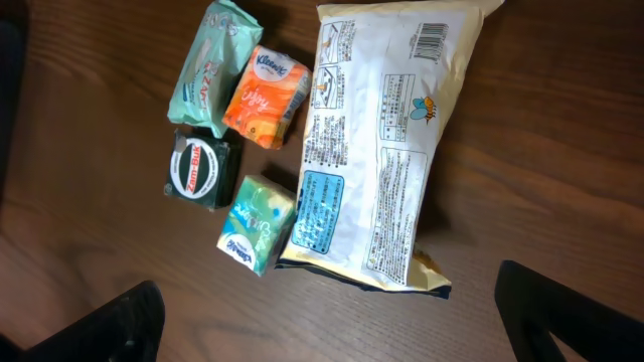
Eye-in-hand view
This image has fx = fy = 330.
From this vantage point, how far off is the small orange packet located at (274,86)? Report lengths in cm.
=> Estimated at 26.2 centimetres.
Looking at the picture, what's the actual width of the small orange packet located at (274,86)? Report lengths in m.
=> 0.053 metres or so.
